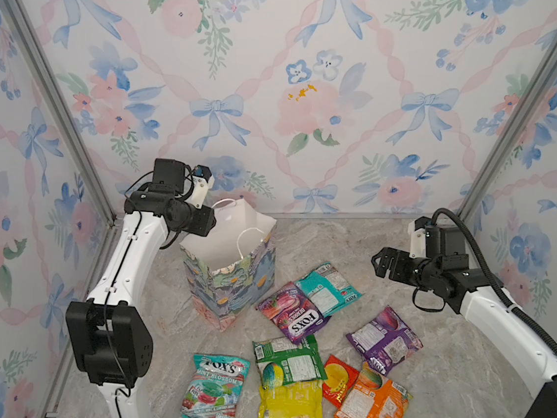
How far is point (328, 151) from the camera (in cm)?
108.6
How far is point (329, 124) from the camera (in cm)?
102.5
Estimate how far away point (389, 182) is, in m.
1.172
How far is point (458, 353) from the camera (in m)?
0.934
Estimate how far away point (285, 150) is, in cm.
108.6
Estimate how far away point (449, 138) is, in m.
1.052
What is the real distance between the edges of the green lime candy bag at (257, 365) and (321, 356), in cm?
16.3
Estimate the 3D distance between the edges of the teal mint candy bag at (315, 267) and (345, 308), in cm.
15.1
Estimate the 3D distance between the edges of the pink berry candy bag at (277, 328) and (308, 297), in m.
0.125
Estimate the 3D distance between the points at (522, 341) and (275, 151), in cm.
79.2
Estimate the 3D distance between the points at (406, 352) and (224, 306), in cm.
46.2
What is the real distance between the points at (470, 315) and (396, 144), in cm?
64.1
